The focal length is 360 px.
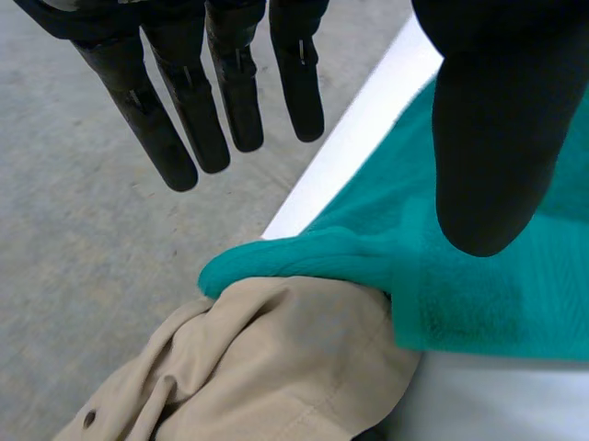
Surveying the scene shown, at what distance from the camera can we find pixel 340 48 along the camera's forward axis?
27.56 inches

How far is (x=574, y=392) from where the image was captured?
16.4 centimetres

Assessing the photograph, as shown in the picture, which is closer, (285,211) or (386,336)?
(386,336)

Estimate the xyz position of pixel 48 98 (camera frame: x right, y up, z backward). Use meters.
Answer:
(-0.334, 0.169, -0.484)

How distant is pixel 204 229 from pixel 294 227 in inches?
5.82

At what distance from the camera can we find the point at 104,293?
20.40 inches

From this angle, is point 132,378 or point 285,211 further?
point 285,211

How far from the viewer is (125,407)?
0.952 ft

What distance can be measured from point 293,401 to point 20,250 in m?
0.452

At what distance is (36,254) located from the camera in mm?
480

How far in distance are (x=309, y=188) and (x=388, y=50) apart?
379mm

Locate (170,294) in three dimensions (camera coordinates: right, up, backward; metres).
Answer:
(-0.194, -0.110, -0.560)

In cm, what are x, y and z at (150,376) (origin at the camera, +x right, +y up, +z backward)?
(-12.2, -12.9, -30.2)

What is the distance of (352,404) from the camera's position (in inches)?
7.93

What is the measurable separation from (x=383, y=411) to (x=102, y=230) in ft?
1.525

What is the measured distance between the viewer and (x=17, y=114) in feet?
1.539

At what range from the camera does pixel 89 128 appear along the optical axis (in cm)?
50.7

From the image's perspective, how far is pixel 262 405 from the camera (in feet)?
0.709

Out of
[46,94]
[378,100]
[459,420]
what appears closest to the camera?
[459,420]

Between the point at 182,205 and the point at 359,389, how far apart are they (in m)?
0.436

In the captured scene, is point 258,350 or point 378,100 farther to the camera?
point 378,100

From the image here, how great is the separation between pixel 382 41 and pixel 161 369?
0.735 metres

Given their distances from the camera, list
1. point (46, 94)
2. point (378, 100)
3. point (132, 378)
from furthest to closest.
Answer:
point (378, 100) > point (46, 94) > point (132, 378)
